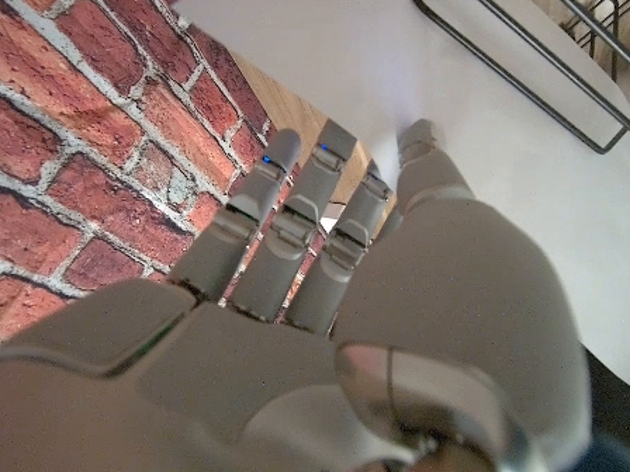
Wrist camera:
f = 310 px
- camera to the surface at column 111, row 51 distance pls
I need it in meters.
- About 0.403 meters from the camera.
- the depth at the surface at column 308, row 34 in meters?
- I'd estimate 0.139 meters.
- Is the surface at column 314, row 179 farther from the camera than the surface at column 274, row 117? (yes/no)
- No
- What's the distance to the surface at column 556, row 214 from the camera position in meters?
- It's roughly 0.162 meters from the lens.
